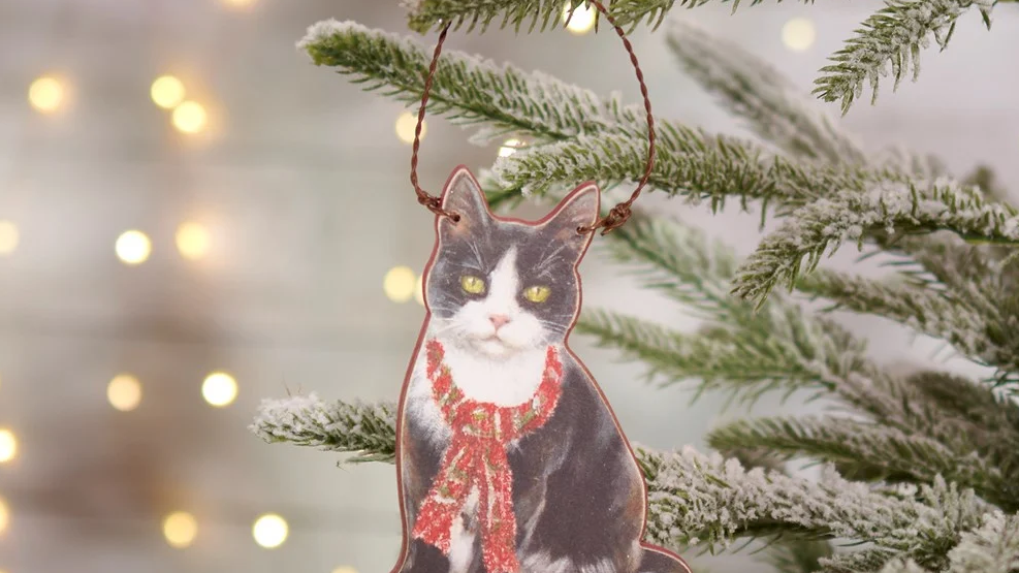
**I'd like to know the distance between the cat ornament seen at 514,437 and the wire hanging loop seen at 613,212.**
5.0 centimetres

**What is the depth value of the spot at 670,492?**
About 30.8 centimetres from the camera.

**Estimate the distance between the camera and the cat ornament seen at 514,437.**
I'd say 32.3 centimetres.

